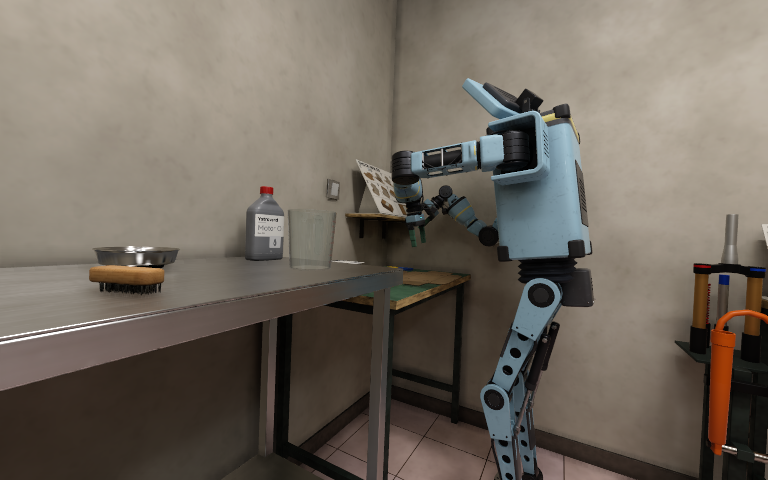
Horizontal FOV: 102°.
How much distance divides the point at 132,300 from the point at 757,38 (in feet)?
6.722

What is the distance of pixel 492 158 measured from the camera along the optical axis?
913 mm

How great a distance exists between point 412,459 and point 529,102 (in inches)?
60.62

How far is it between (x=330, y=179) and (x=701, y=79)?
1.556 m

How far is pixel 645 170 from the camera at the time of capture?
133.2 cm

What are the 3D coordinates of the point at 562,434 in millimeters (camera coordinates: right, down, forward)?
(838, 913, 1477)

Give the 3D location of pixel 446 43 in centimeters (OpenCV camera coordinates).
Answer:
(35.0, -110.1, 176.4)

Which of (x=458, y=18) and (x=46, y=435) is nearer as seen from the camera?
(x=46, y=435)

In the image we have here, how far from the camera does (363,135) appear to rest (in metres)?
1.667

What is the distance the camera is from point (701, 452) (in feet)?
3.853

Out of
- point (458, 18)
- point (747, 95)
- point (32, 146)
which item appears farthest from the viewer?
point (458, 18)

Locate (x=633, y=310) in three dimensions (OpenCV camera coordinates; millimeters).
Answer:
(1070, 302, 1350)

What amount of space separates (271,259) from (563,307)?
4.326ft

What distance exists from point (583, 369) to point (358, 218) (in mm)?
1280

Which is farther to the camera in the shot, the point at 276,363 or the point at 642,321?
the point at 642,321

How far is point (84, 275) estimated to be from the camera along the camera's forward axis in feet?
1.830

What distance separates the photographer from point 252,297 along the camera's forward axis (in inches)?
17.96

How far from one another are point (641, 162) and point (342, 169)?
130.9 centimetres

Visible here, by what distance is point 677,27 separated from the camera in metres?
1.284

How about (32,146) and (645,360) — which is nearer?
(32,146)

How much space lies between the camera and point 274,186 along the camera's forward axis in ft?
3.838

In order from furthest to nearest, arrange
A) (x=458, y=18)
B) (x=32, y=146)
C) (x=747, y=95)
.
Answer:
(x=458, y=18) > (x=747, y=95) > (x=32, y=146)

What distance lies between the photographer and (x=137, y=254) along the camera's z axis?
0.625 meters
